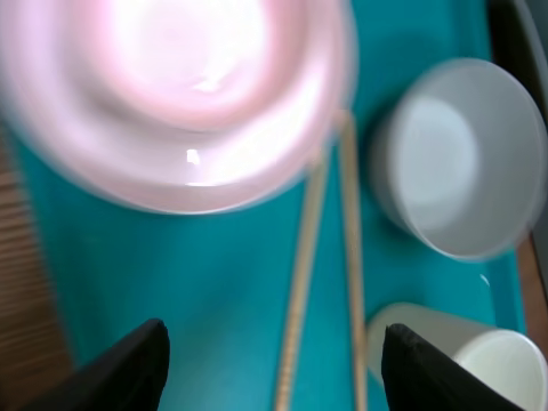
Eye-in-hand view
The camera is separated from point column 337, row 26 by 0.22 meters.
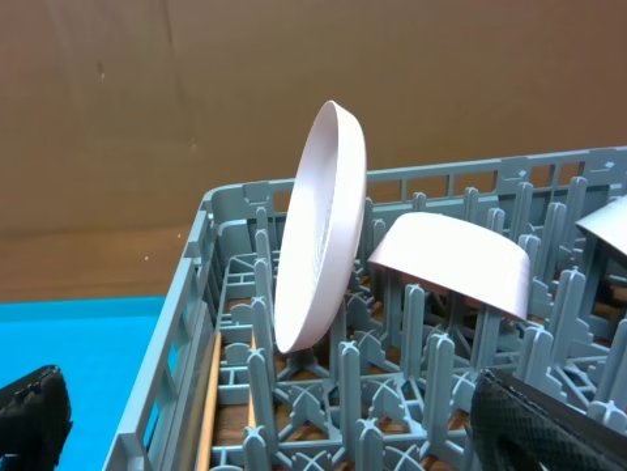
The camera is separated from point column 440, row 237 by 0.30 meters.
